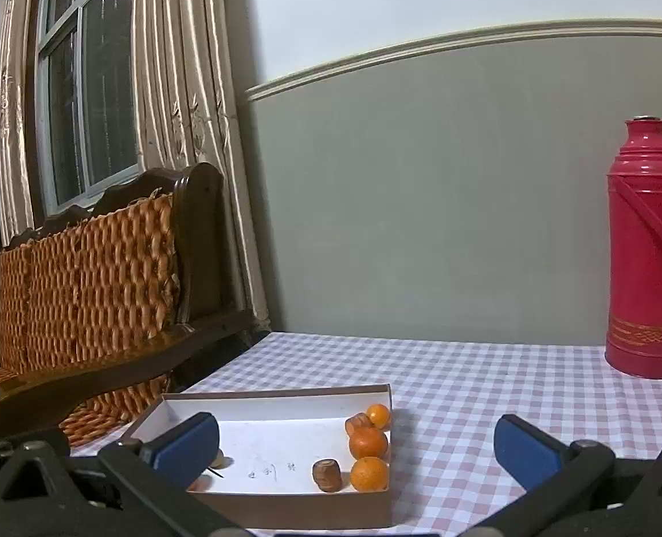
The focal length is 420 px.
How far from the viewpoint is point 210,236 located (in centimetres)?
90.9

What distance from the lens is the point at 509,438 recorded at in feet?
0.375

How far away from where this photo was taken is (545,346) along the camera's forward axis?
2.153ft

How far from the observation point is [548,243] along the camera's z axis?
0.657 m

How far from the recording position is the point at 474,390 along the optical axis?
554mm

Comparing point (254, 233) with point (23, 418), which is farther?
point (254, 233)

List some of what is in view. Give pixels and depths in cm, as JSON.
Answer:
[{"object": "red thermos", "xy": [655, 255], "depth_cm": 44.6}, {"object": "brown fruit", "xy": [326, 476], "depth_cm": 38.3}, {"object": "box", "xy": [300, 512], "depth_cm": 33.1}]

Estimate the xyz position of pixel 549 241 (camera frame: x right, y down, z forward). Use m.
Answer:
(0.367, -0.053, 0.657)

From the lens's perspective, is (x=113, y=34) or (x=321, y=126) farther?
(x=113, y=34)

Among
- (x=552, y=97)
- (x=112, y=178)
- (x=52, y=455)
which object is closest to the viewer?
(x=52, y=455)

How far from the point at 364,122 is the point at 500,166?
271 mm

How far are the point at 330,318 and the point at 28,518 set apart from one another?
87.7 cm

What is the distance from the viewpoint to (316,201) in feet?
2.896

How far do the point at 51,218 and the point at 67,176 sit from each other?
2.156 ft

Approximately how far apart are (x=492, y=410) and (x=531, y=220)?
34.4cm

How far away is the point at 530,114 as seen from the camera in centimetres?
63.2

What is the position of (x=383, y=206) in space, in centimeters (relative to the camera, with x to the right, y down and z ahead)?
(9.8, -11.9, 80.8)

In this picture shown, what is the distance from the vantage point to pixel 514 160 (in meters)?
0.663
